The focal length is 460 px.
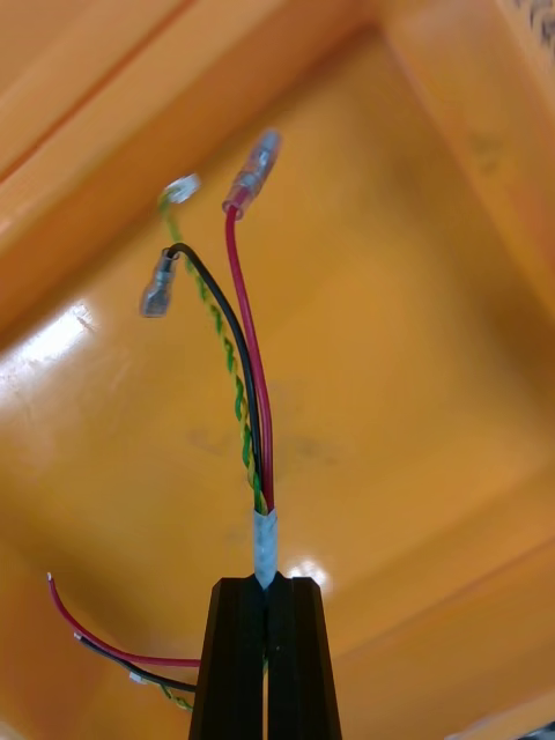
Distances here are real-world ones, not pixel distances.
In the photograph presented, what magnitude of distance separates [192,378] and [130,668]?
187 mm

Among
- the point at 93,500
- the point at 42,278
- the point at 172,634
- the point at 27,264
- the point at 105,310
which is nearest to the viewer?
the point at 27,264

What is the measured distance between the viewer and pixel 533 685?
206 millimetres

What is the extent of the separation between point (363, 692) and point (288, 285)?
0.747 feet

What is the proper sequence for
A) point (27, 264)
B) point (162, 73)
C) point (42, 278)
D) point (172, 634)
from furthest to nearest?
point (172, 634) > point (42, 278) > point (27, 264) > point (162, 73)

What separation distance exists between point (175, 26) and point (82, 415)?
172 mm

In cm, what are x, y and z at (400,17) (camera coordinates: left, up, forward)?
(-5.0, 13.2, 16.9)

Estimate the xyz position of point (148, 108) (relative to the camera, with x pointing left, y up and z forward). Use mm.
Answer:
(35, 78, 134)

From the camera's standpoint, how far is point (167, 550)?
253mm

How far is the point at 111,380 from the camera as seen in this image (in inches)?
8.88

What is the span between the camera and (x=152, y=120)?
138 mm

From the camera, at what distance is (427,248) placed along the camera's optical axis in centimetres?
20.7

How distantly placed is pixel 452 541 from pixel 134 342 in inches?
7.86

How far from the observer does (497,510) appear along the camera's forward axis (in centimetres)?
24.4

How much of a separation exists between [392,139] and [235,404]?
0.139 metres

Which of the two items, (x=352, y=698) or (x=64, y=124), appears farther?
(x=352, y=698)

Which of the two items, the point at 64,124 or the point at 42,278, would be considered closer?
the point at 64,124

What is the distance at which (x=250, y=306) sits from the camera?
0.215m

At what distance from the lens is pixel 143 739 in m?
0.255

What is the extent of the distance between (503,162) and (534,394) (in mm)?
115

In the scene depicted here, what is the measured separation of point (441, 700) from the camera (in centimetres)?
22.4

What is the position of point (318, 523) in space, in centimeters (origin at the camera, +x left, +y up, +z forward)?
(-2.8, -8.3, 24.7)

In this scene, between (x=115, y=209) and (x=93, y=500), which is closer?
(x=115, y=209)
